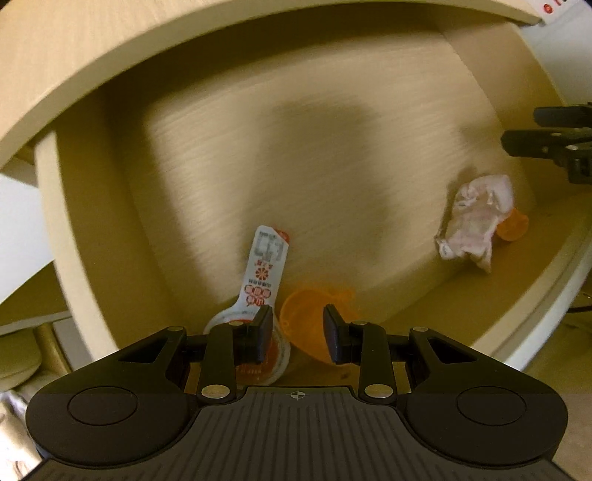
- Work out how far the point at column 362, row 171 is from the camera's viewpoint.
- 0.180 metres.
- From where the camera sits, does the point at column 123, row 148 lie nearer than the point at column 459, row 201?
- Yes.
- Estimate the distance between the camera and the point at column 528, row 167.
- 0.200 metres.
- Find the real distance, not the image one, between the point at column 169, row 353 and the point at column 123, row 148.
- 0.154 metres.
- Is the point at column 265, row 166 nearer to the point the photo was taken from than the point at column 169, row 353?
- No.
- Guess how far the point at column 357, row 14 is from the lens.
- 0.176 metres.
